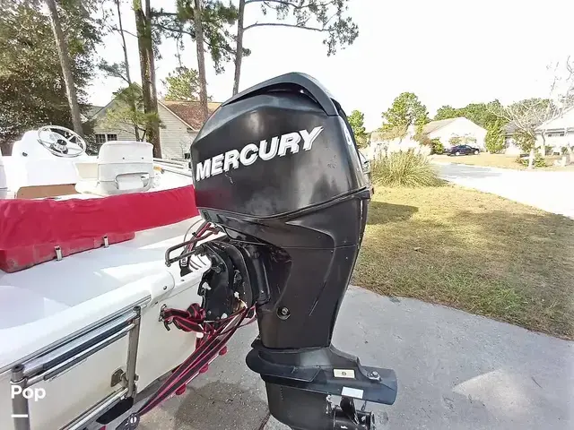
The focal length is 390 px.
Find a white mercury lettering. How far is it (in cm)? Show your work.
Position in the image: (257, 152)
Edge pixels: (195, 171), (322, 131)
Span in pixels = √((322 - 195)² + (171 - 131)²) = 133 px
True span ≈ 43.2 cm
Distance from the camera = focal length × true span / span in pixels = 390 × 43.2 / 133 = 126.7 cm
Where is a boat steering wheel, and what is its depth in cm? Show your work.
Position in the image: (61, 141)
Edge pixels: (38, 133), (85, 150)
Span in pixels = √((85 - 38)² + (150 - 133)²) = 50 px
True span ≈ 33.5 cm
Distance from the camera = focal length × true span / span in pixels = 390 × 33.5 / 50 = 261.3 cm
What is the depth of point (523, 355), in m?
1.934
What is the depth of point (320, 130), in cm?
124.7
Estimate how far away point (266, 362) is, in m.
1.318
